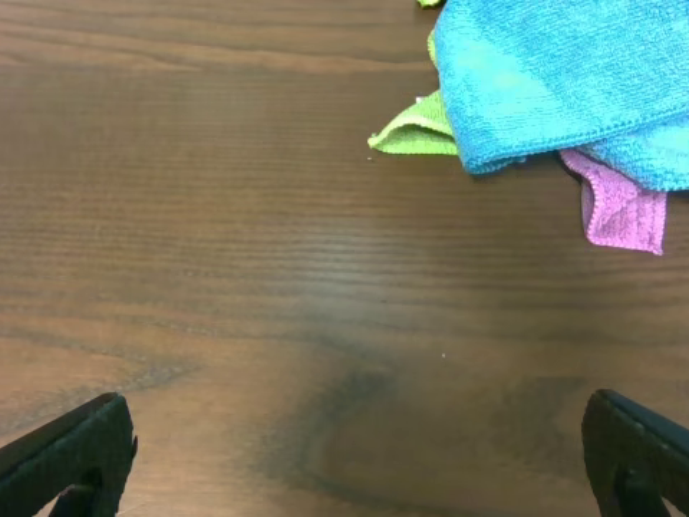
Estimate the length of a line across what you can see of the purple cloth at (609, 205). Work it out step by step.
Actual size ~ 3.3 cm
Edges: (592, 241), (623, 176)
Size in the image = sqrt((623 - 592)**2 + (241 - 176)**2) = 72 px
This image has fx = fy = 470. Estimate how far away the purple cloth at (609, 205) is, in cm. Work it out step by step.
Distance = focal length * actual size / size in the image = 470 * 3.3 / 72 = 21.5 cm
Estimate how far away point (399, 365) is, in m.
0.19
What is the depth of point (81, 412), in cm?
8.4
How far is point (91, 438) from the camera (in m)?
0.09
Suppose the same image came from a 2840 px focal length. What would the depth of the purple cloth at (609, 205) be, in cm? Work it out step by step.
Distance = focal length * actual size / size in the image = 2840 * 3.3 / 72 = 130.2 cm
